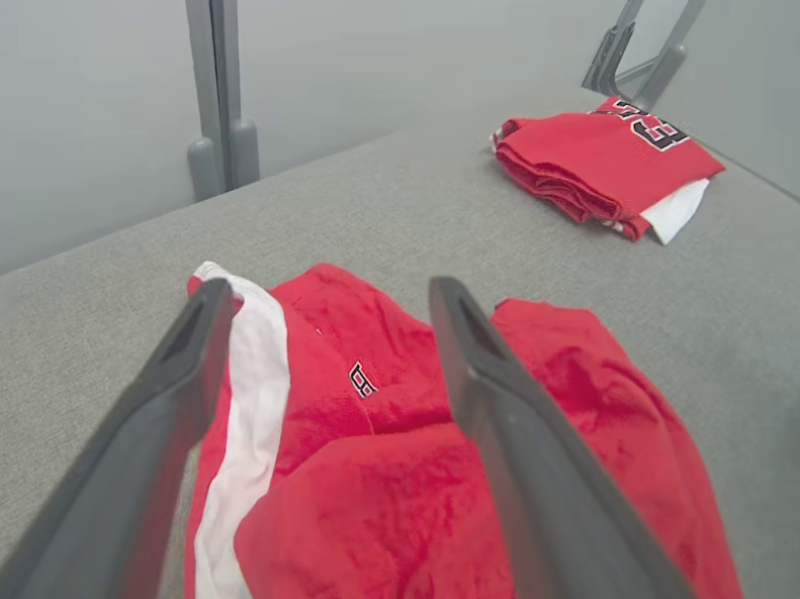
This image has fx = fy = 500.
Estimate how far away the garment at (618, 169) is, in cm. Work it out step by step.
True size ≈ 16.1 cm
Edge pixels: (536, 119), (692, 214)
Apparent size = √((692 − 536)² + (214 − 119)²) = 183 px
Distance = focal length × true size ÷ apparent size = 500 × 16.1 ÷ 183 = 44.0 cm
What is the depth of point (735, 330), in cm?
35.7
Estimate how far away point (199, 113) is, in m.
0.658
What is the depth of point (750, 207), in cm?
46.9
